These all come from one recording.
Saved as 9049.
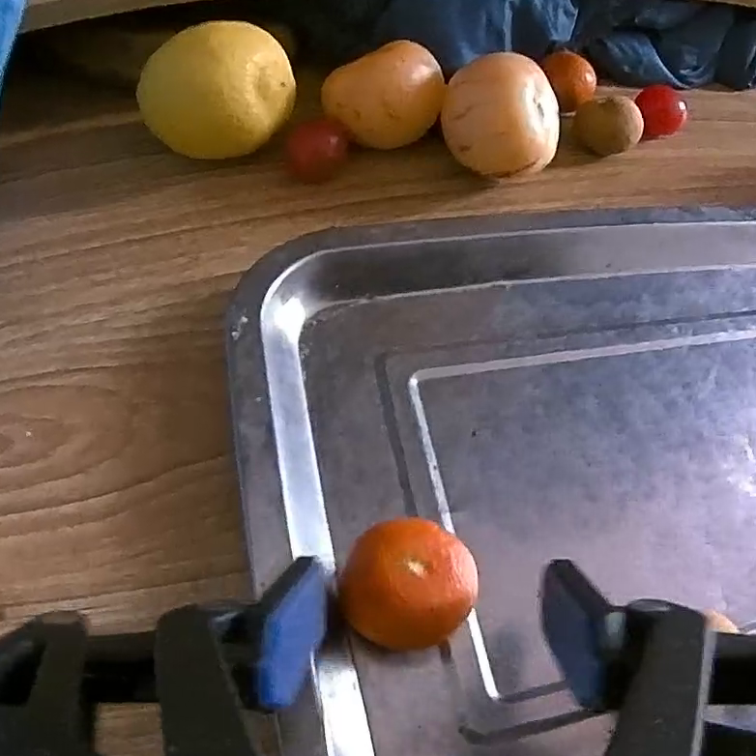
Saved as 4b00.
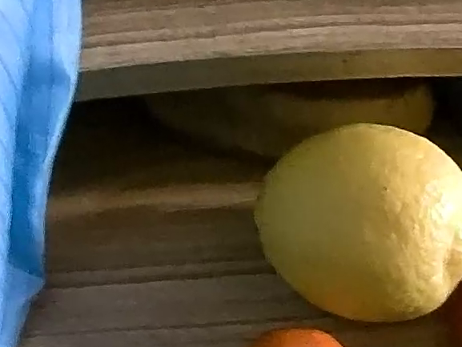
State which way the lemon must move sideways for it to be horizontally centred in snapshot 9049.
Right.

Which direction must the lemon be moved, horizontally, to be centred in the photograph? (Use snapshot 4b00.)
Left.

